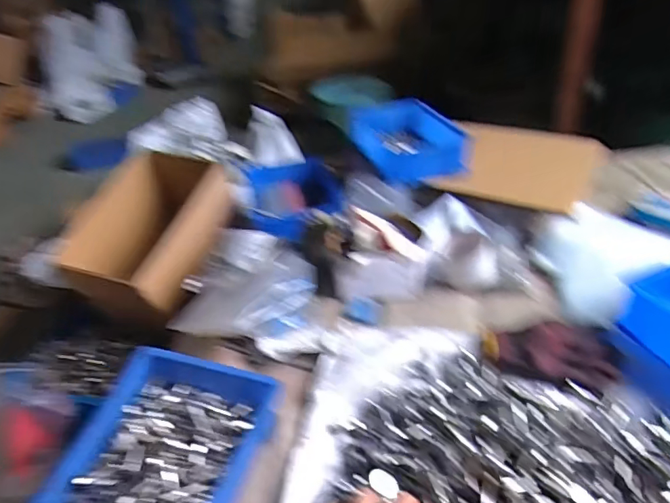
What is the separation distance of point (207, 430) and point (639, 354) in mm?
574

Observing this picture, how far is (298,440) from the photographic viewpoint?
0.595m

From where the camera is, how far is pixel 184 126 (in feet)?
4.643

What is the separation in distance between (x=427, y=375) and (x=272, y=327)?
0.759 ft

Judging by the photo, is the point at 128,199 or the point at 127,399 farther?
the point at 128,199

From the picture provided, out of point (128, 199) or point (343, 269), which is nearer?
point (343, 269)

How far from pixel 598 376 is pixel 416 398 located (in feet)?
0.753

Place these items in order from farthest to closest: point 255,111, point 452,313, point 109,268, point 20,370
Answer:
point 255,111 > point 109,268 > point 20,370 > point 452,313

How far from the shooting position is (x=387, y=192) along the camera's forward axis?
956mm

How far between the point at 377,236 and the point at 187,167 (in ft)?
1.861

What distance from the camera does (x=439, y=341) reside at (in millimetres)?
707

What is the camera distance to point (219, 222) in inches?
41.23

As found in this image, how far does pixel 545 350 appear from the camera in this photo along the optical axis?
0.643m

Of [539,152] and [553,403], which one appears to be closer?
[553,403]

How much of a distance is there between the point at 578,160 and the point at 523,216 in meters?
0.205

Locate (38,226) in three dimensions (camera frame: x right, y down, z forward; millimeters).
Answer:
(-1041, -89, 1777)

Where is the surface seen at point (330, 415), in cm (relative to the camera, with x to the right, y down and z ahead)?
(-0.5, 20.4, 62.5)

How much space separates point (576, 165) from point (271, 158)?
871 mm

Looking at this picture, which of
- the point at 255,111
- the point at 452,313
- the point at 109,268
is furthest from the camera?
the point at 255,111

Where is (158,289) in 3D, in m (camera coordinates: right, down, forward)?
(-0.317, 0.069, 0.907)

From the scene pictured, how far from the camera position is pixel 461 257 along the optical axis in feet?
2.761

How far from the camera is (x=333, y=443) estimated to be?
1.989ft

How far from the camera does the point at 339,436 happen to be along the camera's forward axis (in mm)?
613
